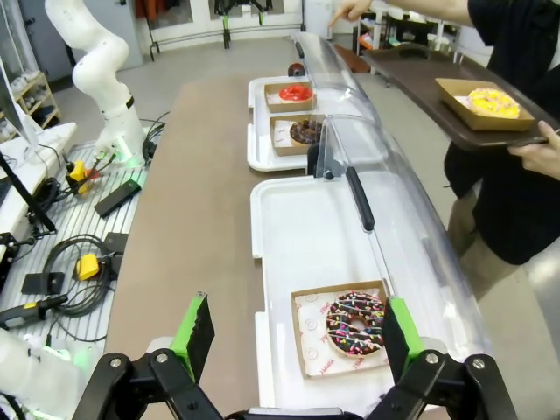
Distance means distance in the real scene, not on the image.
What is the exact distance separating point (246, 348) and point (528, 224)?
1.787ft

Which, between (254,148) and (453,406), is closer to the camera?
(453,406)

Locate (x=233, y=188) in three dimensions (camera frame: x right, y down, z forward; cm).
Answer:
(-10.7, -5.9, 65.6)

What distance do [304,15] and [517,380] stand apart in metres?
4.202

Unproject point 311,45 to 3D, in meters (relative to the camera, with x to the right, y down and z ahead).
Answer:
(0.067, -0.418, 0.700)

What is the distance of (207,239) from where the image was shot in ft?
1.868

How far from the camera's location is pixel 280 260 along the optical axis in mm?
527

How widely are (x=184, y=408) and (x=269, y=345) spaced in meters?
0.362

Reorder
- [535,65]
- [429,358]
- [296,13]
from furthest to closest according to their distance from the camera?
[296,13]
[535,65]
[429,358]

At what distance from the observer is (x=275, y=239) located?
556mm

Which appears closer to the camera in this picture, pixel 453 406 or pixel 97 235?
pixel 453 406

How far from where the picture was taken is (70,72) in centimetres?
363.1

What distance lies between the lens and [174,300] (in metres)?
0.488

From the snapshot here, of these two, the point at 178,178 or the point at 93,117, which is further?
the point at 93,117

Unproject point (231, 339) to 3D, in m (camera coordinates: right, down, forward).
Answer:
(-0.079, 0.183, 0.445)

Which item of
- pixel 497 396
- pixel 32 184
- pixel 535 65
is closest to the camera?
pixel 497 396

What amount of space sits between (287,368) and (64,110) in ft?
13.082

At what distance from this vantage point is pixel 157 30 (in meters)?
3.561

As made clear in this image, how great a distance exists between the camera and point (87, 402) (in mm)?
73

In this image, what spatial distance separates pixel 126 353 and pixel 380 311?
0.391m

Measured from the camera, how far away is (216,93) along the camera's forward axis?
0.950m

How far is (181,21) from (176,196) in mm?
4057

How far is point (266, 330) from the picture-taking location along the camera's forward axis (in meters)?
0.431
